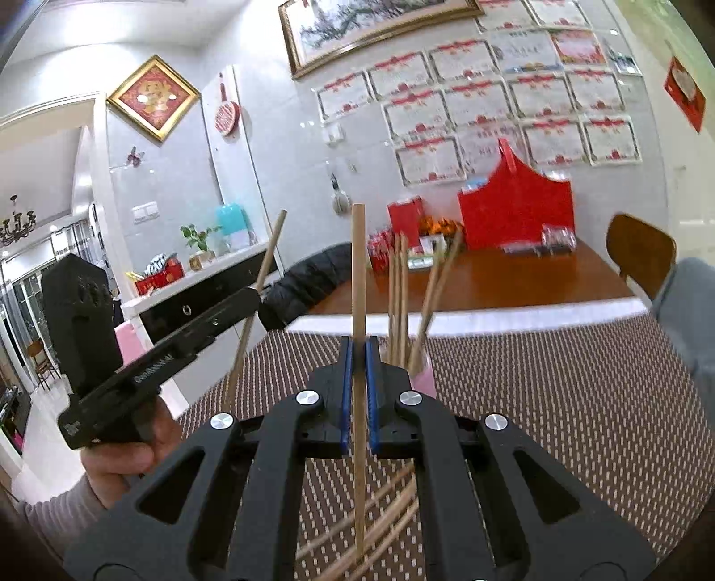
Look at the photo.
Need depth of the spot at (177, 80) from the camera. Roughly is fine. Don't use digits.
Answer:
one hundred seventeen centimetres
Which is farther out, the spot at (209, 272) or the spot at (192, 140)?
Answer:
the spot at (192, 140)
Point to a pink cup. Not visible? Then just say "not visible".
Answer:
(425, 378)
